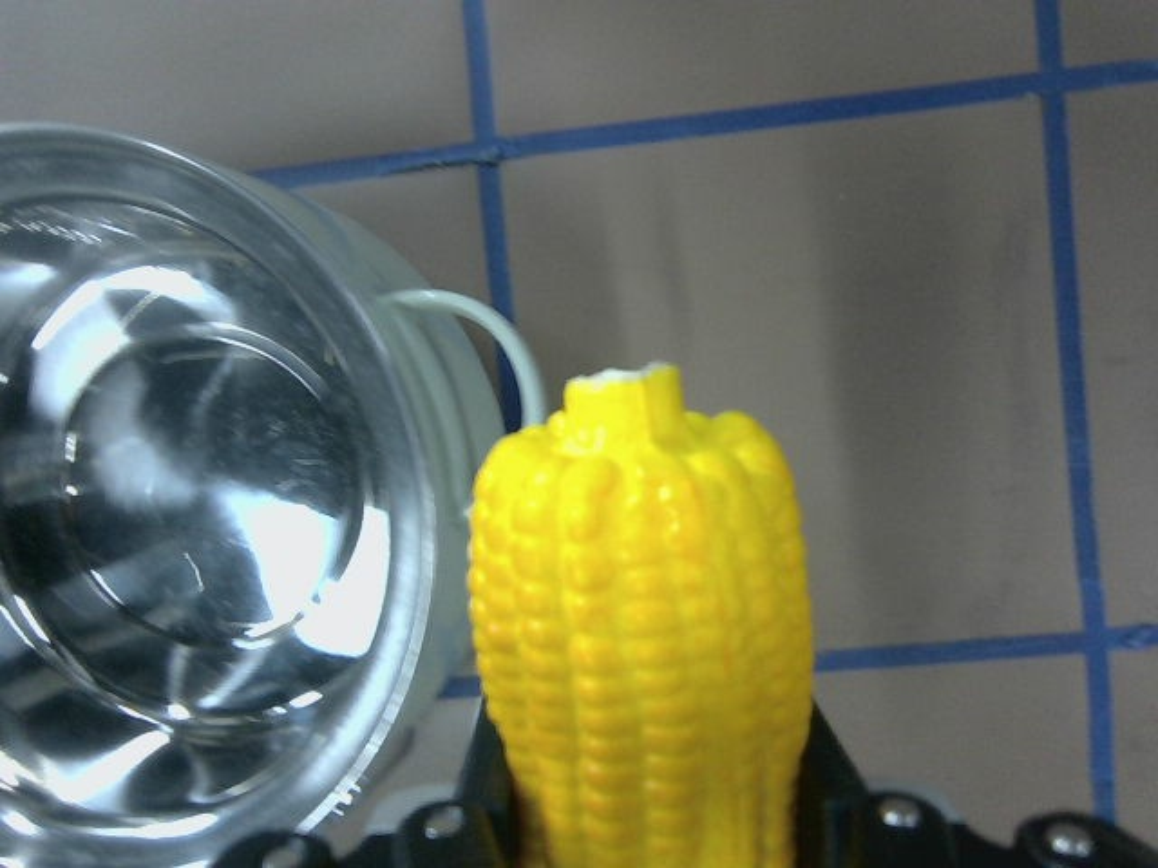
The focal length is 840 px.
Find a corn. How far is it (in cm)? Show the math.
Pixel: (641, 622)
Endpoints: (473, 616), (809, 616)
Size in the image = 809 - 473 = 336 px
True size ≈ 4.7 cm
Depth = focal length × true size / size in the image = 840 × 4.7 / 336 = 11.8 cm
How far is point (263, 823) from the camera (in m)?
0.270
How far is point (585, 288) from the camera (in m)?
0.370
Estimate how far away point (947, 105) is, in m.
0.352
